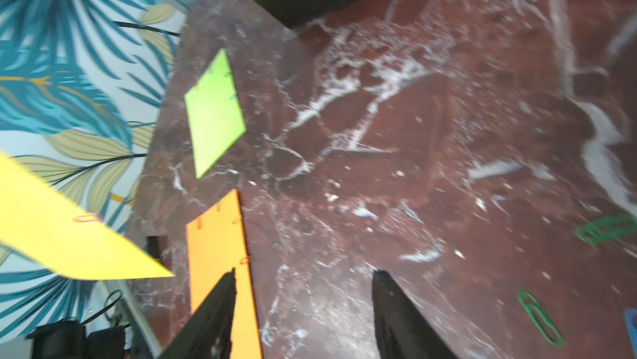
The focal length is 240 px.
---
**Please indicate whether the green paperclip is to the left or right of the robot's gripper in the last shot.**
Right.

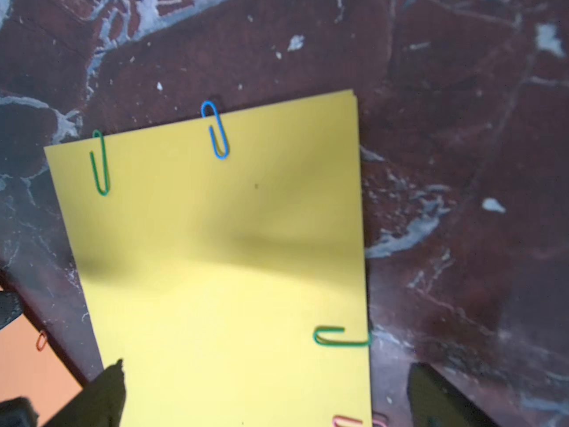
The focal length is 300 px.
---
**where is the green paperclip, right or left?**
Left.

